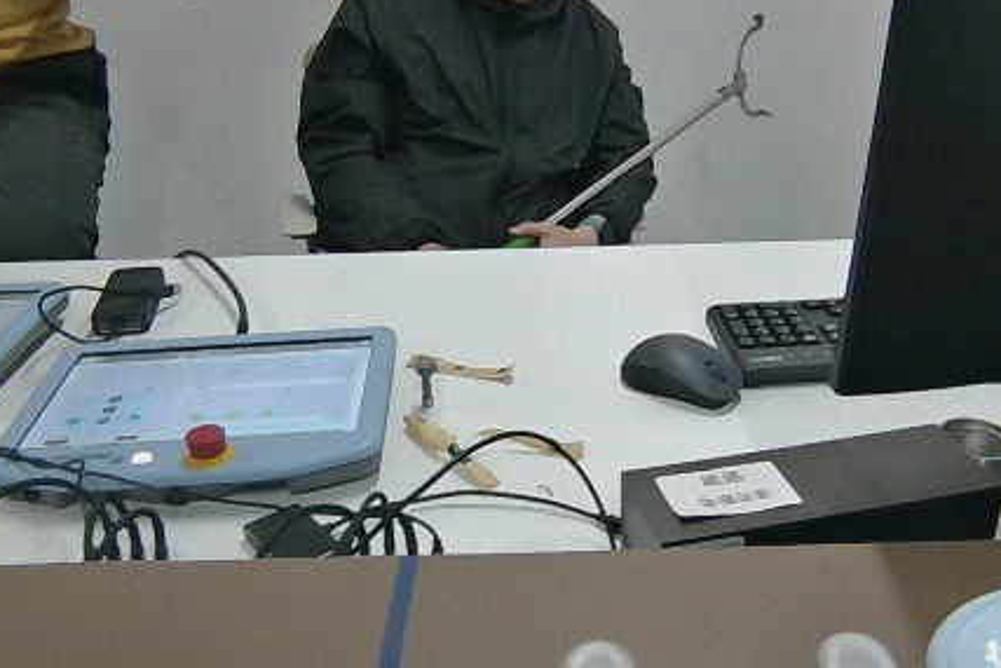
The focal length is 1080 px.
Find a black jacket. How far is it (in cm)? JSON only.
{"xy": [465, 108], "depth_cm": 166.0}
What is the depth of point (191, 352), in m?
0.96
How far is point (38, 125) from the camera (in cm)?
144.4
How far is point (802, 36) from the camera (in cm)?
235.0
